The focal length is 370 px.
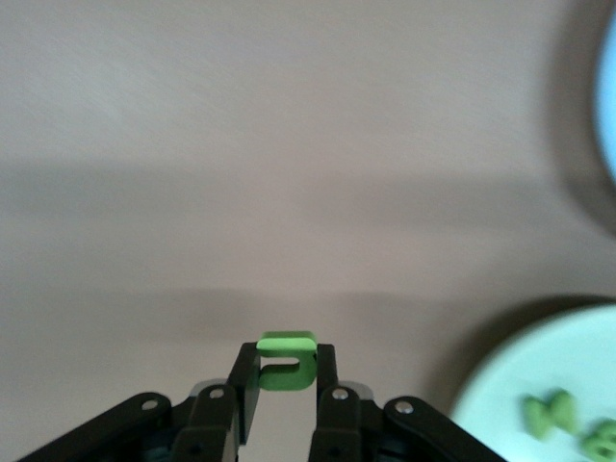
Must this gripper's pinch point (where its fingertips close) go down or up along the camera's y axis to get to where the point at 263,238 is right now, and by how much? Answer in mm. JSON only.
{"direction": "up", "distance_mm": 60}

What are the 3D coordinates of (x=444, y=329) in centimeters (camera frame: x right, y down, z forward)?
(8.6, 6.1, 24.0)

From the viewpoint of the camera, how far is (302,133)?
0.687ft

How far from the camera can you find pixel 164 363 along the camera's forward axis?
0.812 ft

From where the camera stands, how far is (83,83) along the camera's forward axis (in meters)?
0.203

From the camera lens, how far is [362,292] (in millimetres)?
233

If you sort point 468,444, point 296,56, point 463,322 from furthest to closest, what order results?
point 463,322
point 296,56
point 468,444

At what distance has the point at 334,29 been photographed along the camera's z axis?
196mm

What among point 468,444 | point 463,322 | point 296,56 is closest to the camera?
point 468,444

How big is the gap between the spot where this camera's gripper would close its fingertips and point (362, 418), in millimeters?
60

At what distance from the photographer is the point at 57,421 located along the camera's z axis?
0.853ft

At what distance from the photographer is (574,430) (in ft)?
0.815

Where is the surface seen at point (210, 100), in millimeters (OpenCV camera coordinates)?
(-56, -74, 205)

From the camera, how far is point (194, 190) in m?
0.218

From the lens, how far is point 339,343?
0.243m

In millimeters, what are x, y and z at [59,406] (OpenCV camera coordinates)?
(-175, 119, 257)

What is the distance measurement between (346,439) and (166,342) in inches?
7.34

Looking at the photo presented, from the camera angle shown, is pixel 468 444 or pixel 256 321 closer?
pixel 468 444

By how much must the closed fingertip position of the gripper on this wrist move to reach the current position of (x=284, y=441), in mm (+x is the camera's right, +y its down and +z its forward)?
(-9, 84, 98)

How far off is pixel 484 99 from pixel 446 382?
0.590 feet

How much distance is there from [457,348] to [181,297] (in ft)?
0.596

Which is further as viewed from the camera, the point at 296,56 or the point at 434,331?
the point at 434,331

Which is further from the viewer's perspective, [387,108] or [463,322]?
[463,322]

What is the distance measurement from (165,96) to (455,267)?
19.6 cm

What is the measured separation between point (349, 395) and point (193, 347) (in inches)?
6.18

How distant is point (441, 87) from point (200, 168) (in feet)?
0.466

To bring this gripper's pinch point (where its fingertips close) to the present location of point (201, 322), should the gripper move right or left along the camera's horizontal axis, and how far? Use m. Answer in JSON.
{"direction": "left", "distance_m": 0.060}
